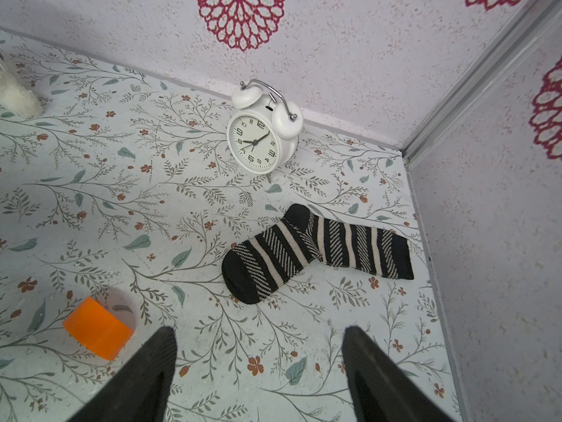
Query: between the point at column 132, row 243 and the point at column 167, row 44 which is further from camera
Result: point at column 167, row 44
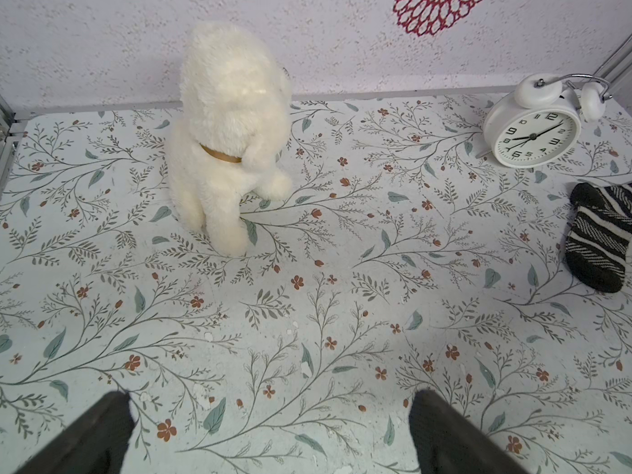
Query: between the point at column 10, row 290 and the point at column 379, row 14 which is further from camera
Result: point at column 379, row 14
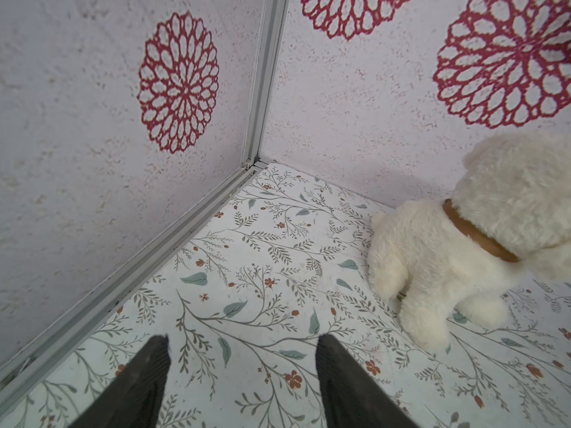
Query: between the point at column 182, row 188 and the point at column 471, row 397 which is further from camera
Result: point at column 182, row 188
